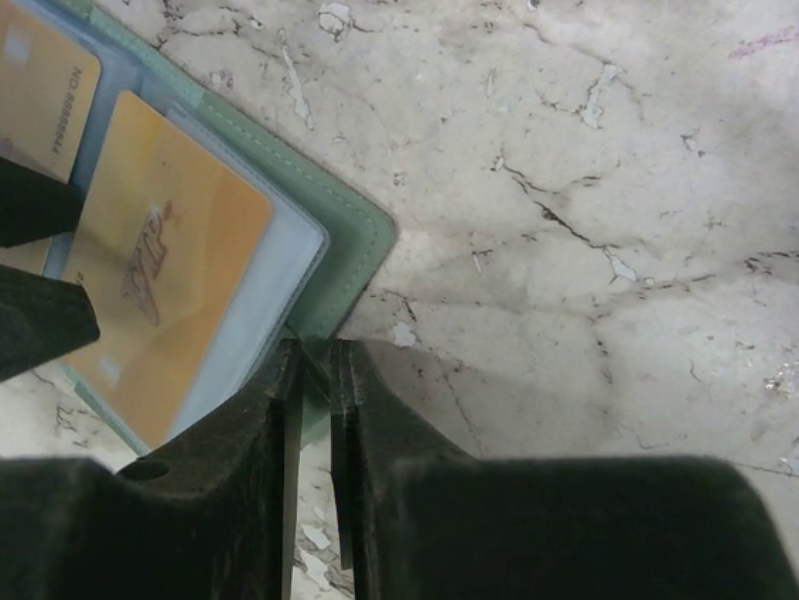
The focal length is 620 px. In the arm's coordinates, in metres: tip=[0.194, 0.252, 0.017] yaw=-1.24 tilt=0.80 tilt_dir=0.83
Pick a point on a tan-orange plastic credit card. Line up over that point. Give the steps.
Tan-orange plastic credit card: pixel (174, 215)
Where the gripper would land: (331, 344)
Gap right in the image ≈ -0.038 m
Gap up in the image ≈ 0.032 m
Image right, in the arm's axes = (cos(yaw), sin(yaw)) = (cos(-1.24), sin(-1.24)) = (0.325, -0.946)
Image up, in the arm's axes = (-sin(yaw), cos(yaw)) = (0.946, 0.325)
Move = gap right · image right + gap up · image up = -0.038 · (0.325, -0.946) + 0.032 · (0.946, 0.325) = (0.018, 0.046) m
New position = tip + move = (0.194, 0.252) + (0.018, 0.046) = (0.212, 0.298) m
Length of the move = √(0.018² + 0.046²) = 0.049 m
Lined up already (within 0.02 m)? 0.049 ≥ 0.02, so no
